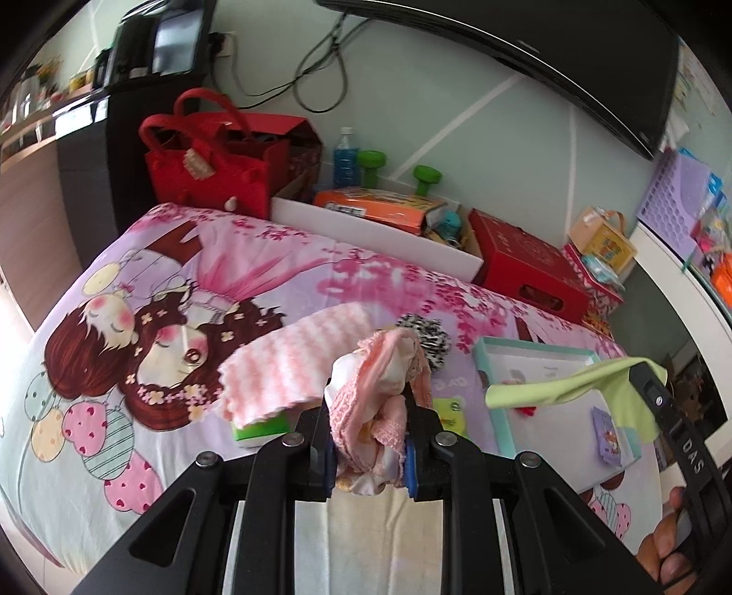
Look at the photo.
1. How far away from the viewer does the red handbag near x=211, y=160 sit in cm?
Roughly 38.6 cm.
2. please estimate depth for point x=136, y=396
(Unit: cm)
Roughly 20.0 cm.
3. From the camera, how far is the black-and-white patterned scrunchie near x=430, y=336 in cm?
Roughly 30.2 cm.
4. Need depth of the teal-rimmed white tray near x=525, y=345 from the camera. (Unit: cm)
Roughly 36.7 cm.
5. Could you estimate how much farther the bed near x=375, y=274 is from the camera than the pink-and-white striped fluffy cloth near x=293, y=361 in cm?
Roughly 21.9 cm.
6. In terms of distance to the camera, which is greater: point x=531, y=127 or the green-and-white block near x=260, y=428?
Point x=531, y=127.
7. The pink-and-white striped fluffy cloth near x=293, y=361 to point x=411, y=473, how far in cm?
Roughly 15.2 cm.
